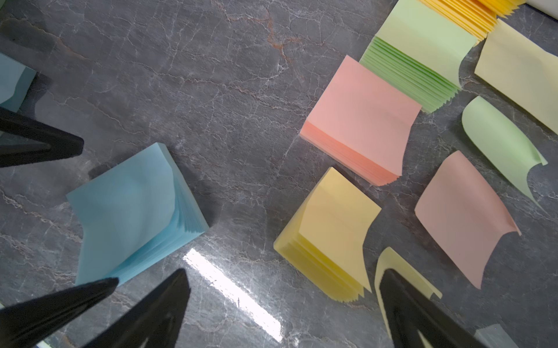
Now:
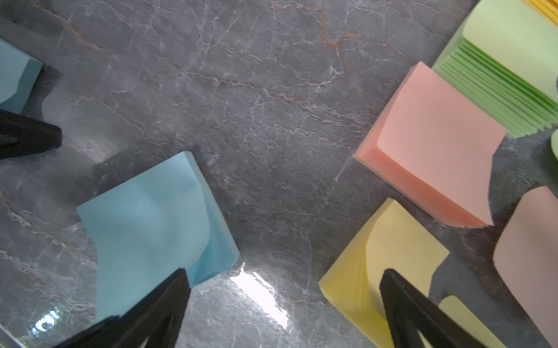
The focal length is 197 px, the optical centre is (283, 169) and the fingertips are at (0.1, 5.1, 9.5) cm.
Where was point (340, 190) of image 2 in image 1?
[289, 163]
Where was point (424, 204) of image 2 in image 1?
[358, 170]
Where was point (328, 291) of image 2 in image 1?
[282, 251]
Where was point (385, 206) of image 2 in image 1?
[325, 174]
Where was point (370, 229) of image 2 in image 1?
[311, 194]
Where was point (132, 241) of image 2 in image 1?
[113, 216]
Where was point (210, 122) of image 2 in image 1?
[178, 112]
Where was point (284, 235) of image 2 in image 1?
[243, 203]
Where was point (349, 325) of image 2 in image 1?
[302, 279]
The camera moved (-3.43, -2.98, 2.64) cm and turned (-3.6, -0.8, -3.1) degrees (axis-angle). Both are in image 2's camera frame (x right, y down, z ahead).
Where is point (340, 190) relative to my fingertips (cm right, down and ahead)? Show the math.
Match in image 1: (289, 163)
Lens distortion: small
Corrected for the turn = (289, 163) rotated by (3.6, 0.8, 3.1) degrees = (292, 151)
Parallax in x = 292 - 340 = -48 px
Pixels from centre = 292 - 283 = 9 px
Depth = (focal length * move right - pixels from centre * move ahead) / parallax = (197 * (-3.43) - 9 * 2.64) / (-48) = (-675.71 - 23.76) / (-48) = -699.47 / (-48) = 14.6 cm
Right of the camera = (x - centre x) * depth / focal length = (340 - 283) * 14.6 / 197 = 4.2 cm
Down from the camera = (y - centre y) * depth / focal length = (190 - 169) * 14.6 / 197 = 1.6 cm
From the fingertips = (right, down, depth) - fingertips = (4.2, 1.6, 14.6) - (0.1, 5.1, 9.5) = (4.1, -3.5, 5.1) cm
Between the fingers? no
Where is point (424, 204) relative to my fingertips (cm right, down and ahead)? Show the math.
Match in image 1: (358, 170)
Lens distortion: small
Corrected for the turn = (358, 170) rotated by (3.6, 0.8, 3.1) degrees = (361, 162)
Parallax in x = 361 - 424 = -63 px
Pixels from centre = 361 - 283 = 78 px
Depth = (focal length * move right - pixels from centre * move ahead) / parallax = (197 * (-3.43) - 78 * 2.64) / (-63) = (-675.71 - 205.92) / (-63) = -881.63 / (-63) = 14.0 cm
Right of the camera = (x - centre x) * depth / focal length = (424 - 283) * 14.0 / 197 = 10.0 cm
Down from the camera = (y - centre y) * depth / focal length = (204 - 169) * 14.0 / 197 = 2.5 cm
From the fingertips = (right, down, depth) - fingertips = (10.0, 2.5, 14.0) - (0.1, 5.1, 9.5) = (9.9, -2.6, 4.5) cm
Between the fingers? no
